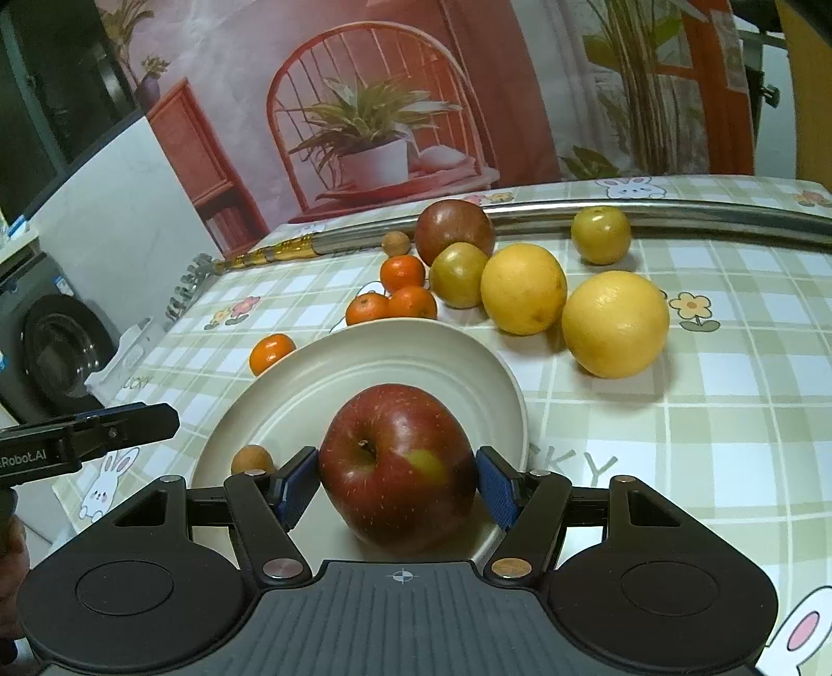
Could you tell me whether the red apple near (397,468) would fit into a gap 0.9 in wide?
Answer:
No.
Could you tell me how far apart the red apple near (397,468) and the yellow lemon near (616,317) really are? Answer in a sentence.
Answer:
Measured point to point, the red apple near (397,468) and the yellow lemon near (616,317) are 5 in apart.
If you measured from the camera, would the plate near (284,412) or the yellow lemon near (616,317) be closer? Answer in a sentence.
Answer:
For the plate near (284,412) versus the yellow lemon near (616,317), closer to the camera is the yellow lemon.
Work out how far the red apple near (397,468) is from the camera's viewpoint. Answer in a sentence.
Answer:
The red apple near (397,468) lies at roughly 4 in from the camera.
